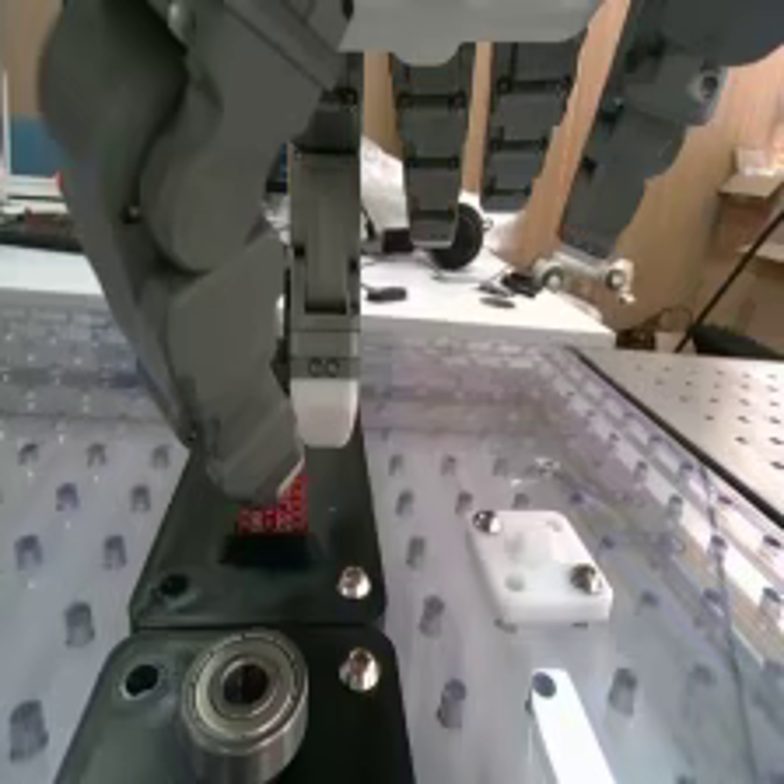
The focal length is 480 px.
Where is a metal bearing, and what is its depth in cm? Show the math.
Position in the image: (243, 708)
Endpoints: (183, 707), (306, 707)
Span in the image = 306 − 183 = 123 px
True span ≈ 2.2 cm
Depth = focal length × true span / span in the image = 480 × 2.2 / 123 = 8.6 cm
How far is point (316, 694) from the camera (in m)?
0.11
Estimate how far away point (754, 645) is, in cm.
15.0
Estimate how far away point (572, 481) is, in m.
0.22
